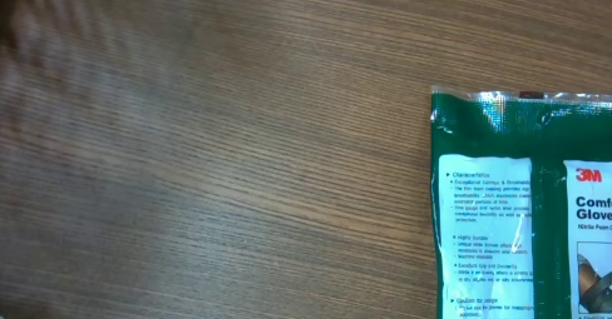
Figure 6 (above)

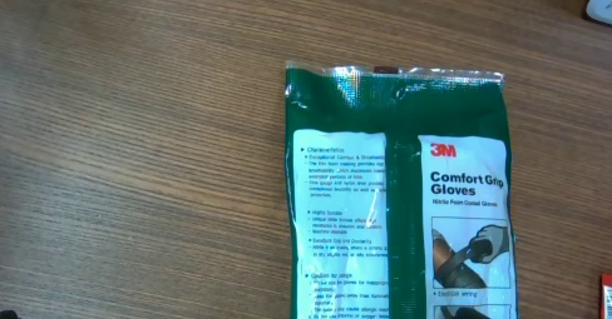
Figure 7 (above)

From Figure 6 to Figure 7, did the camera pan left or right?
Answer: right
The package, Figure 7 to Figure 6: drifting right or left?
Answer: right
